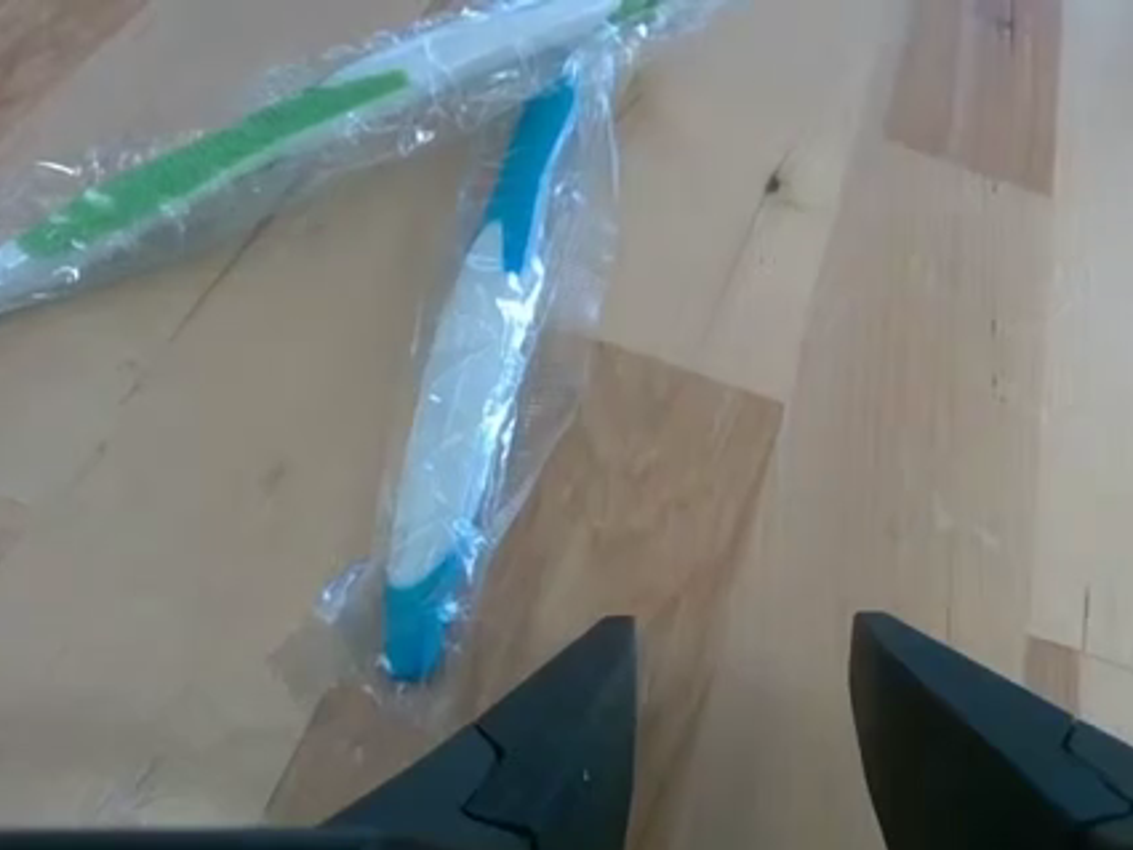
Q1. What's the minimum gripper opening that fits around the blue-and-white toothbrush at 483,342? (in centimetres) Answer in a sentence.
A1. Measured across, the blue-and-white toothbrush at 483,342 comes to 1.4 cm.

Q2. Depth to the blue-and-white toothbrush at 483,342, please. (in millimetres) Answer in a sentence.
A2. The estimated depth of the blue-and-white toothbrush at 483,342 from the camera is 128 mm.

